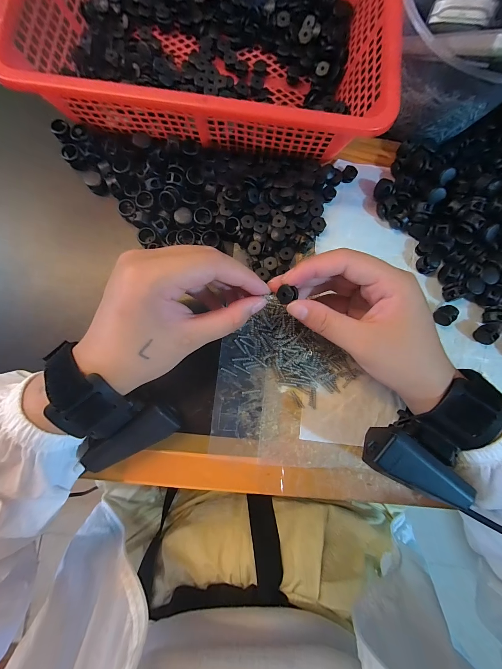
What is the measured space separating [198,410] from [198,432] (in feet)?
0.060

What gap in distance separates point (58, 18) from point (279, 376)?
1.184 ft

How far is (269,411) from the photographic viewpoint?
237 mm

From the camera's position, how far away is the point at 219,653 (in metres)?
0.191

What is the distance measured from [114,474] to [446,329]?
0.325 m

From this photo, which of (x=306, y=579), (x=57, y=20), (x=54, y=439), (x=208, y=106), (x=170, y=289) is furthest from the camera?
(x=306, y=579)

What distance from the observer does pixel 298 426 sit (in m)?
0.236

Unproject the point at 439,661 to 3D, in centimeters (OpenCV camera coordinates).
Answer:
(14.0, 24.4, 19.9)

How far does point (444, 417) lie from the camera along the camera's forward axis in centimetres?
18.5

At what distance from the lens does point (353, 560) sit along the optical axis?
328 millimetres

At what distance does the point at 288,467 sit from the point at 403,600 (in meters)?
0.185

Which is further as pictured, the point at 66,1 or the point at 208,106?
the point at 66,1

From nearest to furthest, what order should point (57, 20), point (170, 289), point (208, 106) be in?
point (170, 289) < point (208, 106) < point (57, 20)

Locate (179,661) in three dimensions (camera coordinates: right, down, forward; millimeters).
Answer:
(-49, 225, 184)

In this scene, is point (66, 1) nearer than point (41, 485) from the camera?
No

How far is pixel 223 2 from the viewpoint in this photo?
0.260m

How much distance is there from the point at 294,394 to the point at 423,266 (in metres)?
0.172

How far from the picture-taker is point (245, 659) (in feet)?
0.614

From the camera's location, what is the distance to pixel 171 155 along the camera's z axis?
24.2 centimetres

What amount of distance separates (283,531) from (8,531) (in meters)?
0.268

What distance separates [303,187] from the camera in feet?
0.807

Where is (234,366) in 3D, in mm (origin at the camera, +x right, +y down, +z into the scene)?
(-15, 29, 240)

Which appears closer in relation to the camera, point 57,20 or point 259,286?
point 259,286
